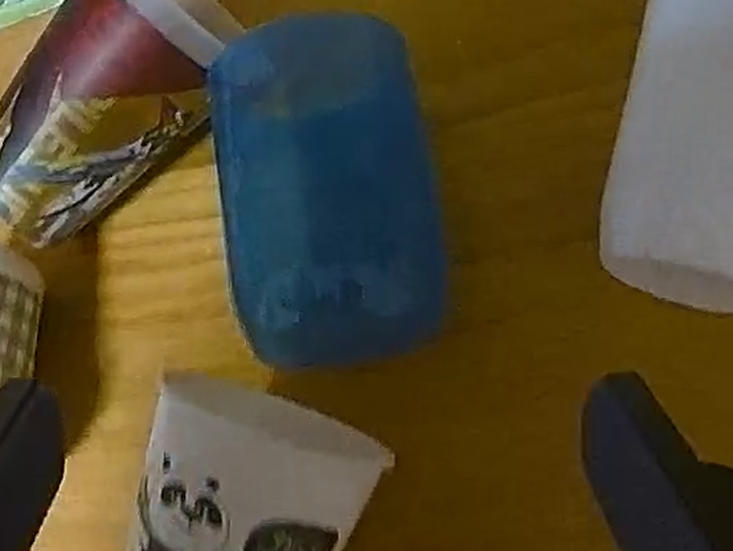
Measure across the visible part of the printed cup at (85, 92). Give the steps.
Actual span ≈ 6.7 cm
Edges: (28, 55), (176, 153)
Span in pixels = √((176 - 28)² + (153 - 55)²) = 178 px
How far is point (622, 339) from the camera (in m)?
0.235
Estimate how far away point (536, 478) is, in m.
0.229
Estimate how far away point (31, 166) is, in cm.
28.7
